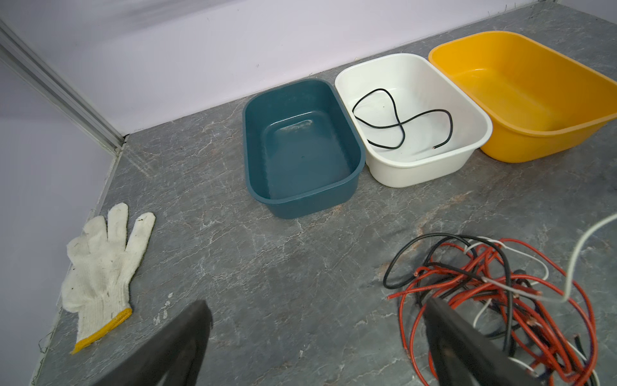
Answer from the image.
<question>Compared with the right side of the image, does the left side show more or less of the white knit glove at (106, 259)?</question>
<answer>More</answer>
<question>If I poke the white bin at (421, 89) on its right side, will it slide toward the centre of the photo?</question>
<answer>Yes</answer>
